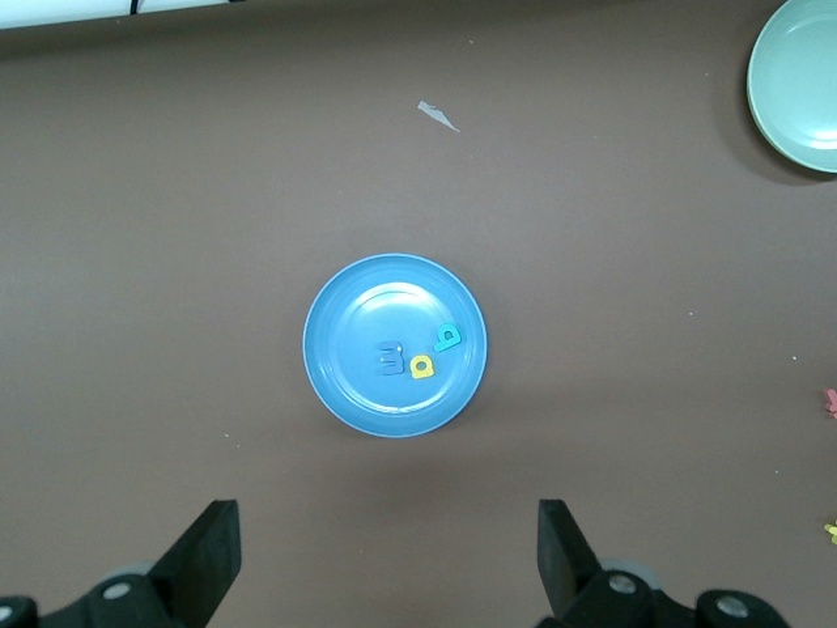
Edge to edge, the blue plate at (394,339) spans 197 millimeters.
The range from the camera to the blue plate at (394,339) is 557 millimeters.
